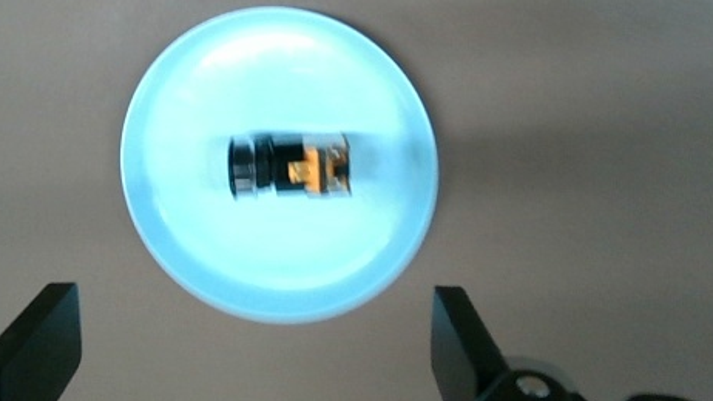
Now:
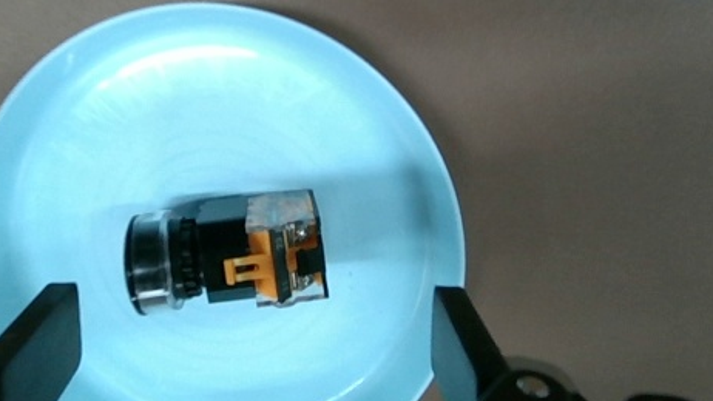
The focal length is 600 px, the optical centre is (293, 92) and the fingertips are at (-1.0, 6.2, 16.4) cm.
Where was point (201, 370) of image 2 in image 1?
[265, 243]
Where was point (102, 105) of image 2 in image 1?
[212, 69]
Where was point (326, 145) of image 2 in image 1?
[354, 104]
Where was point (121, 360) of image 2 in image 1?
[217, 229]
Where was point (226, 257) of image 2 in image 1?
[289, 160]
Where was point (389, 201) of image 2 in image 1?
[392, 143]
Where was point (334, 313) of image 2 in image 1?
[352, 210]
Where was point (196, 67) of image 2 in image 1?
[275, 48]
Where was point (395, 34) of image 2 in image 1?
[408, 39]
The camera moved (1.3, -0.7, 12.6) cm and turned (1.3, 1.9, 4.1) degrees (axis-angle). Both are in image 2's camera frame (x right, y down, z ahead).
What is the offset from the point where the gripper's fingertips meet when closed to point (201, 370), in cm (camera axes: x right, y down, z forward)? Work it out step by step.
Same point in image 1: (265, 243)
Lens distortion: small
With the camera's turn undone = (265, 243) rotated by (-1.3, -1.9, -4.1) degrees = (256, 260)
Shift in y = 260 − 370 = -110 px
Pixels from centre = 260 − 92 = 168 px
Depth = (focal length × move down − pixels from centre × move ahead) ÷ shift = (600 × (-0.7) − 168 × 12.6) ÷ (-110) = (-420 − 2116.8) ÷ (-110) = -2536.8 ÷ (-110) = 23.1 cm
Right of the camera = (x − centre x) × depth ÷ focal length = (201 − 293) × 23.1 ÷ 600 = -3.5 cm
Down from the camera = (y − centre y) × depth ÷ focal length = (370 − 92) × 23.1 ÷ 600 = 10.7 cm
From the fingertips = (right, down, depth) − fingertips = (-3.5, 10.7, 23.1) − (-1.0, 6.2, 16.4) = (-2.5, 4.5, 6.7) cm
Would the fingertips close on that exact spot? no
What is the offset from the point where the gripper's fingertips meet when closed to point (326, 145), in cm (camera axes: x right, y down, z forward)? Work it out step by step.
Same point in image 1: (354, 104)
Lens distortion: small
With the camera's turn undone = (354, 104) rotated by (-1.3, -1.9, -4.1) degrees = (335, 114)
Shift in y = 114 − 145 = -31 px
Pixels from centre = 114 − 92 = 22 px
Depth = (focal length × move down − pixels from centre × move ahead) ÷ shift = (600 × (-0.7) − 22 × 12.6) ÷ (-31) = (-420 − 277.2) ÷ (-31) = -697.2 ÷ (-31) = 22.5 cm
Right of the camera = (x − centre x) × depth ÷ focal length = (326 − 293) × 22.5 ÷ 600 = 1.2 cm
Down from the camera = (y − centre y) × depth ÷ focal length = (145 − 92) × 22.5 ÷ 600 = 2.0 cm
From the fingertips = (right, down, depth) − fingertips = (1.2, 2.0, 22.5) − (-1.0, 6.2, 16.4) = (2.2, -4.2, 6.1) cm
Would the fingertips close on that exact spot? no
